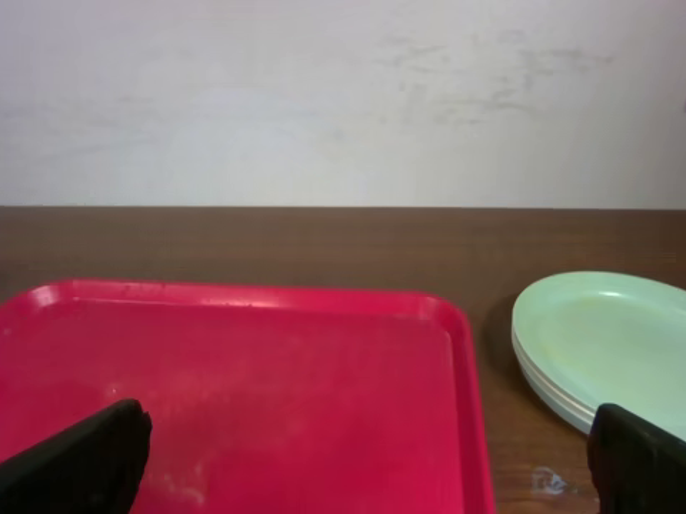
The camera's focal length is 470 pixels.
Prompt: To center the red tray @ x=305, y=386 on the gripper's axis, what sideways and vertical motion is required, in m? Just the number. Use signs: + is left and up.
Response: 0.046, -0.156

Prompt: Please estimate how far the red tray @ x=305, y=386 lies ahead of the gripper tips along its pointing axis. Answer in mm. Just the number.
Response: 195

